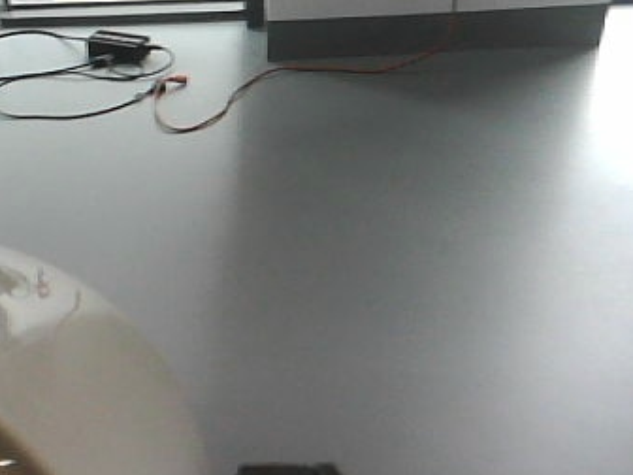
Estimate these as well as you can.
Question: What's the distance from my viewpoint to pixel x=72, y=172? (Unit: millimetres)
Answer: 2148 mm.

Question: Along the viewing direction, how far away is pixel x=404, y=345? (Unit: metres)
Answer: 1.65 m.

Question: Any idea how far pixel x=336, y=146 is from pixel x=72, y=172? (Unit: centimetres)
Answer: 63 cm.

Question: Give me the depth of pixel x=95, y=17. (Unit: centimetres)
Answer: 287 cm.

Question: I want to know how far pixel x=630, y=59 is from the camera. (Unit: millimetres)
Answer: 2618 mm.

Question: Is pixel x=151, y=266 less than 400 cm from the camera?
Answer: Yep.

